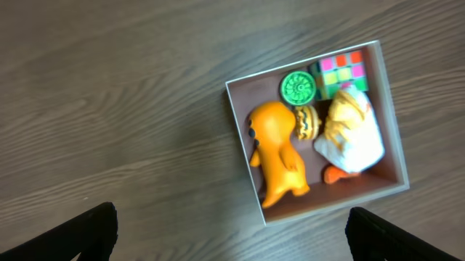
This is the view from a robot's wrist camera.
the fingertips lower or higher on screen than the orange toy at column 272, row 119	lower
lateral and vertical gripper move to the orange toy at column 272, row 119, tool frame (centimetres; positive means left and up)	-5.3, -5.5
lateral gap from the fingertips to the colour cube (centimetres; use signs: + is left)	-14.1
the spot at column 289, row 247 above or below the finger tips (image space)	below
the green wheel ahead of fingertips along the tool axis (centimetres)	27.2
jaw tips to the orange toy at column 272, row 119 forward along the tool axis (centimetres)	22.4
